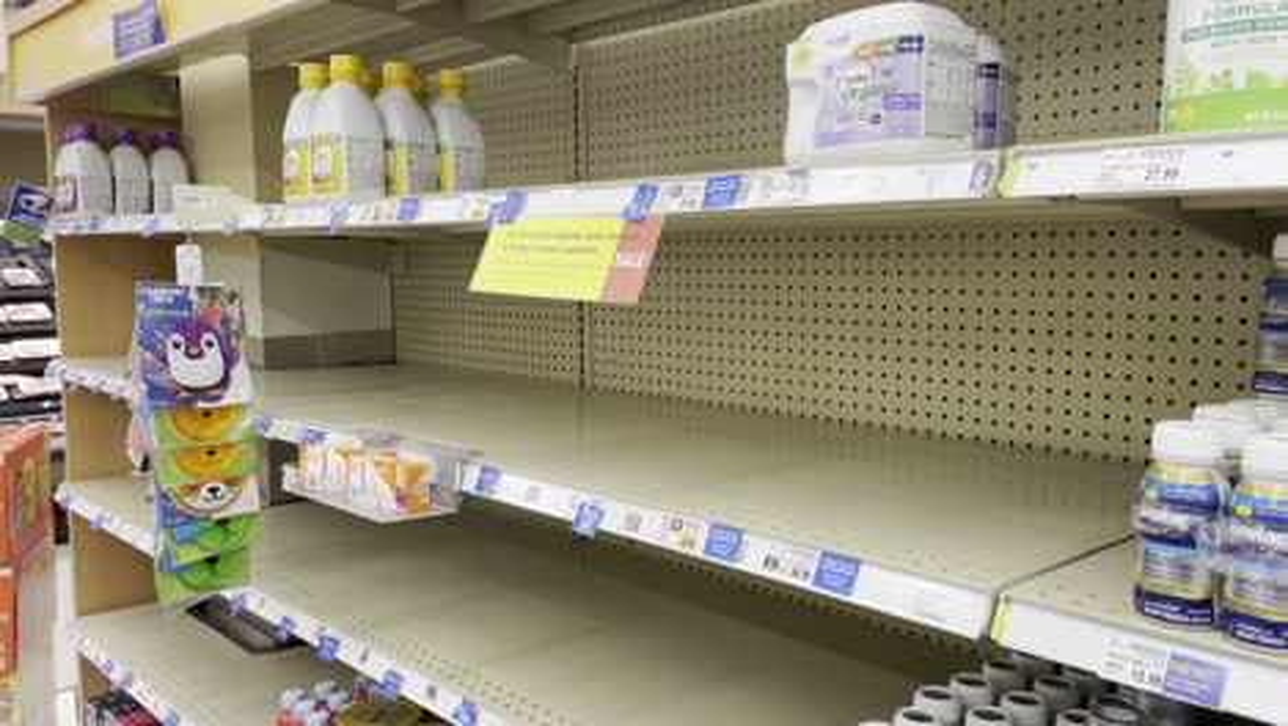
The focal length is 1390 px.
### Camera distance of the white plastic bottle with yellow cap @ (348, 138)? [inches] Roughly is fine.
Maybe 74 inches.

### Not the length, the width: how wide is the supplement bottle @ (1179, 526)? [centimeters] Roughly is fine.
I'd say 7 centimeters.

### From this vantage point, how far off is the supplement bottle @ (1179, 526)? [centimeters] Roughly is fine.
Around 112 centimeters.

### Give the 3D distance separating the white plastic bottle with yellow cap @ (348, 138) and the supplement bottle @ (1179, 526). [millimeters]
It comes to 1209 millimeters.

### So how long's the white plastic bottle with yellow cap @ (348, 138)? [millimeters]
close to 195 millimeters

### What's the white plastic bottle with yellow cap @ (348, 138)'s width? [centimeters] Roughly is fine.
Around 9 centimeters across.

